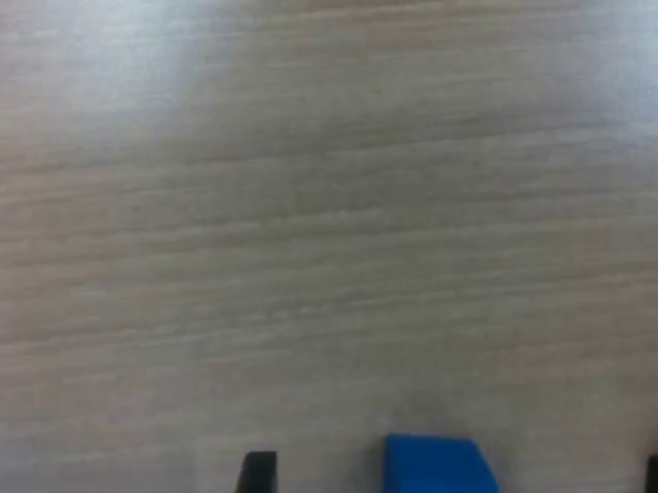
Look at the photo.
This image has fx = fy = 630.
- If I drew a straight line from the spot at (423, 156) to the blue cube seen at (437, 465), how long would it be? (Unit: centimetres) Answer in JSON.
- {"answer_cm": 8.3}
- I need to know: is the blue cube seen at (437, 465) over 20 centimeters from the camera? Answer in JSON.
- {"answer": false}
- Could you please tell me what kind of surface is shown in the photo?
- It is a greyish-brown surface with a wood-grain pattern.
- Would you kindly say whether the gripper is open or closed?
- It is open.
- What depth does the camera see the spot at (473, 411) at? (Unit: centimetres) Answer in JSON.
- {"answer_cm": 18.2}
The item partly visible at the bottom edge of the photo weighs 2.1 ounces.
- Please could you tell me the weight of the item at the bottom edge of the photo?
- 2.1 ounces
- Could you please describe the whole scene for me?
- The camera looks down on a mostly bare, greyish-brown wood-grain surface. A blue block-like object is partly visible at the bottom edge, with a dark gripper finger to either side of it. Some soft light reflects off the surface near the top.
